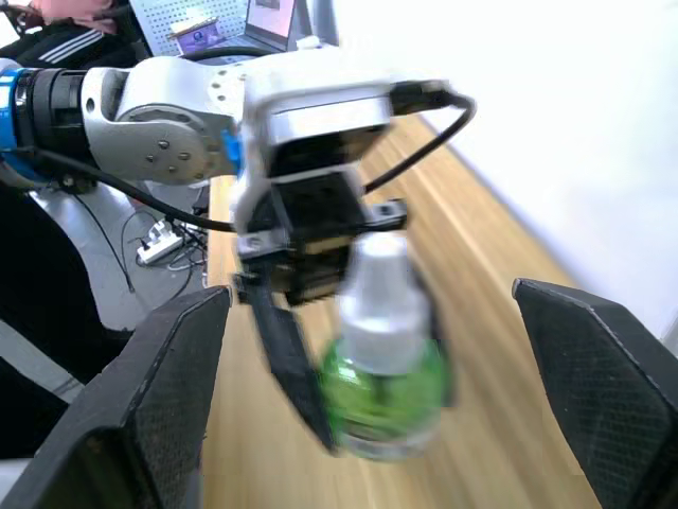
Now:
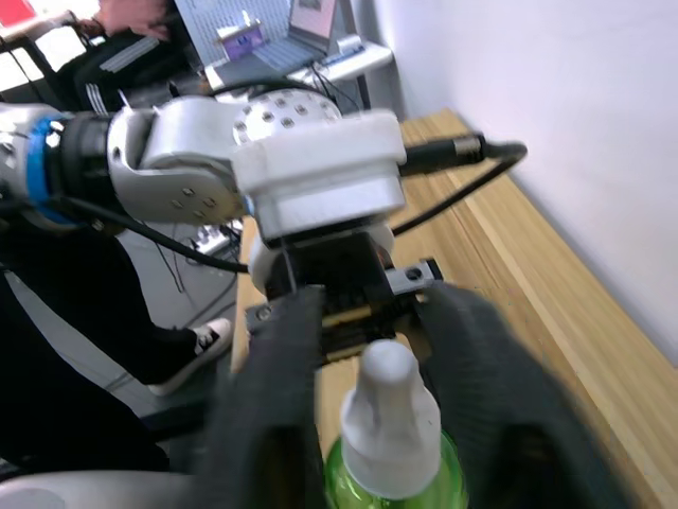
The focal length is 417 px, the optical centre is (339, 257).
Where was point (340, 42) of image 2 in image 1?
[299, 42]
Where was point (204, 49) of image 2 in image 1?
[157, 43]
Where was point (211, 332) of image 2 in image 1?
hidden
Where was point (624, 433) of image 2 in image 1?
hidden
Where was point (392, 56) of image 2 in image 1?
hidden
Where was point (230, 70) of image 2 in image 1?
hidden
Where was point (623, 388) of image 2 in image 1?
hidden
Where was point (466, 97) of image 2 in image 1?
hidden
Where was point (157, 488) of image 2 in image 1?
hidden
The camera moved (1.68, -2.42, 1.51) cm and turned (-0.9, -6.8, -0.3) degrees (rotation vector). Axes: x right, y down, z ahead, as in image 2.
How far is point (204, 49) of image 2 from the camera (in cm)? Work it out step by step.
Match in image 1: (157, 43)
Lens distortion: small
Corrected for the turn = (157, 43) rotated by (0.9, 6.8, 0.3) degrees = (213, 43)
Shift in x = 213 - 204 = 9 px, too small to triangulate
Estimated depth ≈ 116.5 cm
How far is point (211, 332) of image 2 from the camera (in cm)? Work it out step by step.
Match in image 1: hidden, so can't triangulate
Estimated depth ≈ 116.9 cm
